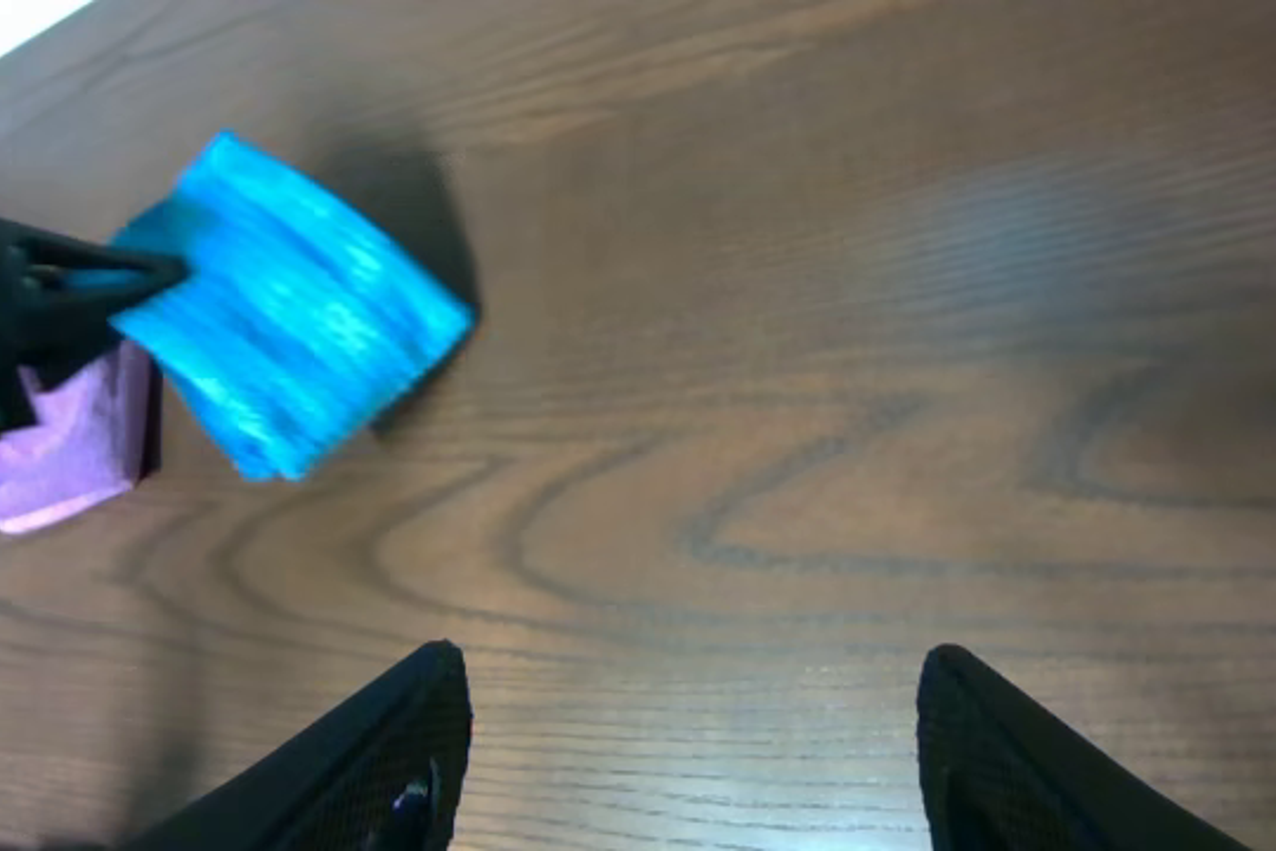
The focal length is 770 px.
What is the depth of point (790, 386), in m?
0.317
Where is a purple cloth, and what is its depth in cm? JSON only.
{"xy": [60, 464], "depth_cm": 48.0}
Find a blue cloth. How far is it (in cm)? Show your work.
Location: (306, 322)
Opposite edges: (165, 202), (377, 414)
Size in the image = √((377 − 165)² + (414 − 202)²) = 300 px
True size ≈ 14.6 cm
Depth = focal length × true size / size in the image = 770 × 14.6 / 300 = 37.5 cm
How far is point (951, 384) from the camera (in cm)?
28.9
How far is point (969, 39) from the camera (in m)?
0.322
